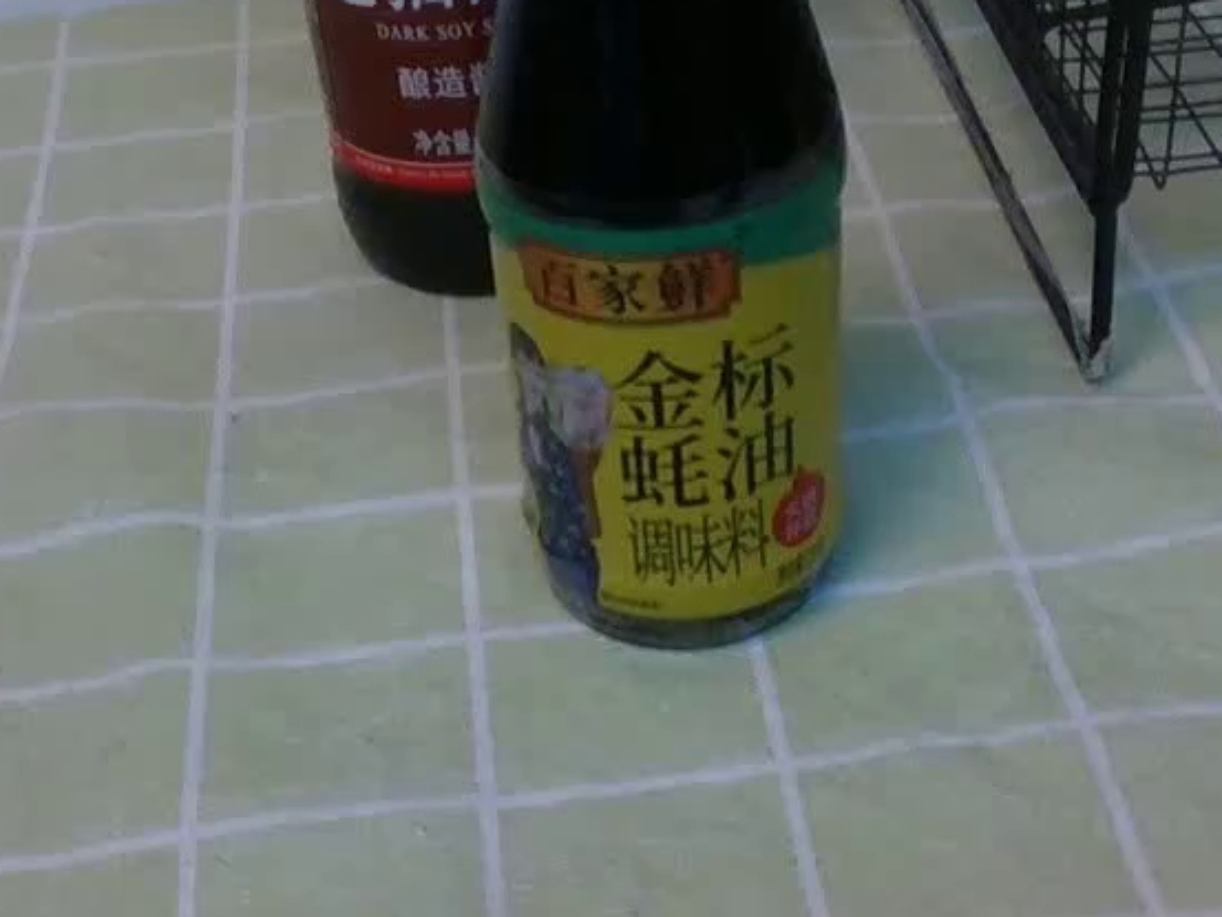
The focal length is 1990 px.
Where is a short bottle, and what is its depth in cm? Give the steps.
Position in the image: (668, 279)
Edge pixels: (487, 220), (843, 220)
Apparent size = 843 - 487 = 356 px
Physical size ≈ 5.3 cm
Distance from the camera = focal length × physical size / apparent size = 1990 × 5.3 / 356 = 29.6 cm
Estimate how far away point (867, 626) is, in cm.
33.7
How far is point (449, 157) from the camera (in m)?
0.402
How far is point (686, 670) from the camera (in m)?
0.333
